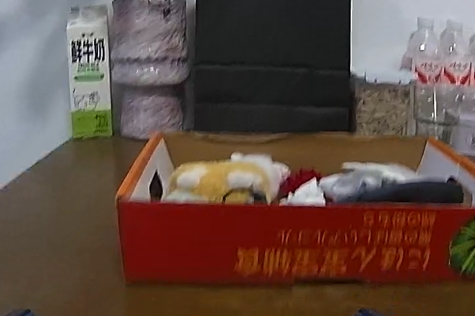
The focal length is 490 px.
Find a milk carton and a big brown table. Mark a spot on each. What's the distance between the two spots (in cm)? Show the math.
Milk carton: at (89, 74), depth ≈ 82.5 cm
Big brown table: at (82, 250), depth ≈ 44.4 cm
Gap across the image ≈ 27.0 cm
Depth gap = 82.5 - 44.4 = 38.1 cm
Straight-line distance = √(gap across the image² + depth gap²) = √(27.0² + 38.1²) = 46.7 cm
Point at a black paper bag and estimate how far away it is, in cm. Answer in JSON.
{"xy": [274, 41], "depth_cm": 75.9}
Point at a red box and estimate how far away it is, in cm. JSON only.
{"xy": [318, 241], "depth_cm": 35.5}
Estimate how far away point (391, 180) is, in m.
0.43
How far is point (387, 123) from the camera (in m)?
0.78
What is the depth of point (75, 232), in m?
0.48
